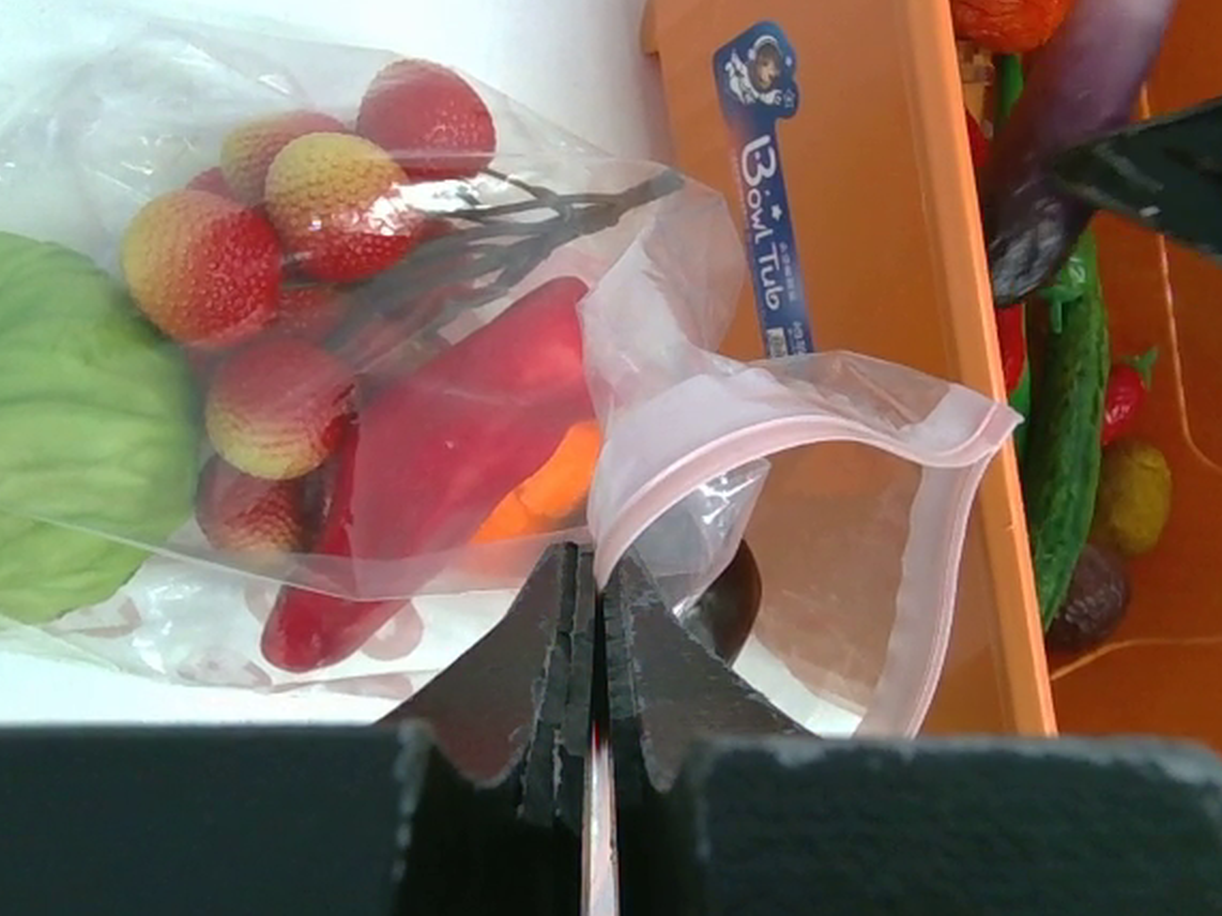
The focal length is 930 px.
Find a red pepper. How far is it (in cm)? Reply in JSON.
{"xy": [1131, 375], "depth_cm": 43.9}
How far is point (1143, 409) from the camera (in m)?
0.457
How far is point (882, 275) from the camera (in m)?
0.259
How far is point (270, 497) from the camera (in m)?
0.240
